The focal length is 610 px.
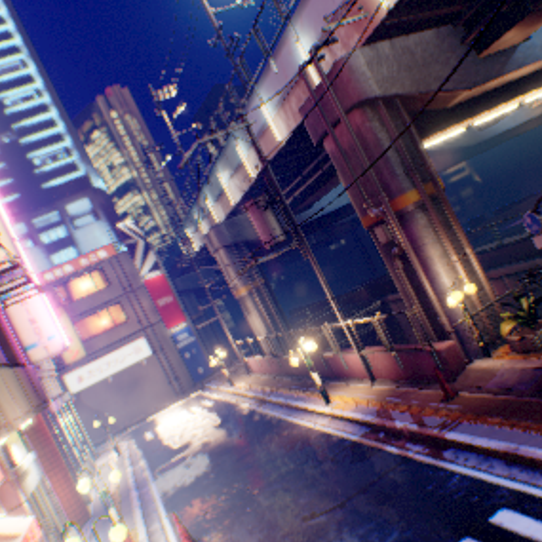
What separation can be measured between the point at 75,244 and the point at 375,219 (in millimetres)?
61497

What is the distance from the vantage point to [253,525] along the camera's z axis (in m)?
14.0

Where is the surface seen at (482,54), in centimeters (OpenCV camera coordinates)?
(634, -647, 1738)

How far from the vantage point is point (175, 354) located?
157 ft

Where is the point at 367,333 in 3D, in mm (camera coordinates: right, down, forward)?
(7862, 4884, 47558)

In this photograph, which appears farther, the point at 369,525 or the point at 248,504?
the point at 248,504

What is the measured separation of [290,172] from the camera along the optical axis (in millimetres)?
31597

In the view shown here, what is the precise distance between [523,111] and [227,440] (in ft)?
114

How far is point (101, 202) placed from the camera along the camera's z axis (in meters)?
75.8

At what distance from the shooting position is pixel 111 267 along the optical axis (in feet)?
156

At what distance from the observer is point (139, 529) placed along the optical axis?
57.7 ft

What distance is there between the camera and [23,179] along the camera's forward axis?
74.2 meters

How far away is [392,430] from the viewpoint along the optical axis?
15.1 meters

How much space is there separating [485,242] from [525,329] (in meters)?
30.7

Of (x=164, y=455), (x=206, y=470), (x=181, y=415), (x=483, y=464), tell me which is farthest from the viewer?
(x=181, y=415)

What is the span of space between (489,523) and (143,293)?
135 feet

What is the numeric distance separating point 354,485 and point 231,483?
600 centimetres

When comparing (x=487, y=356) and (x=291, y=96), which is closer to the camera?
(x=487, y=356)

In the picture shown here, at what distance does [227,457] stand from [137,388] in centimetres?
2671

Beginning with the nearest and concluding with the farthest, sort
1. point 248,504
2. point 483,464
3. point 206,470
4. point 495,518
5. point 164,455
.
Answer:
point 495,518 → point 483,464 → point 248,504 → point 206,470 → point 164,455

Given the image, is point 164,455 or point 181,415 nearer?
point 164,455

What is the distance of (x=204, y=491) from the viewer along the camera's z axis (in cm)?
1881

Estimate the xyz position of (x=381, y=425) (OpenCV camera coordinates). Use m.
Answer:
(2.93, 3.97, 15.64)
